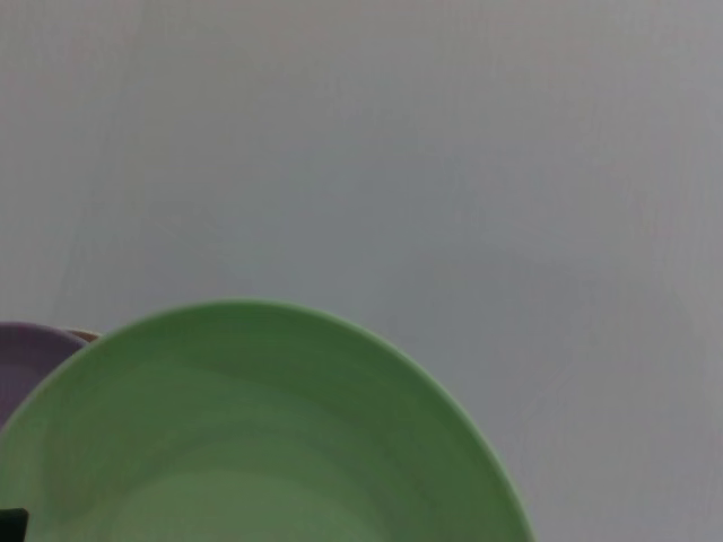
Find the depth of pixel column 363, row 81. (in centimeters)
56.5
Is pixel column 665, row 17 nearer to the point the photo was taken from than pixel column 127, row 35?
Yes
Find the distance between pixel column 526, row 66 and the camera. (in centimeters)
54.3
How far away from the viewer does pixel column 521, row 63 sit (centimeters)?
54.4
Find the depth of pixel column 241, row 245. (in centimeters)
56.0
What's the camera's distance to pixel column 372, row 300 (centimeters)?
53.6
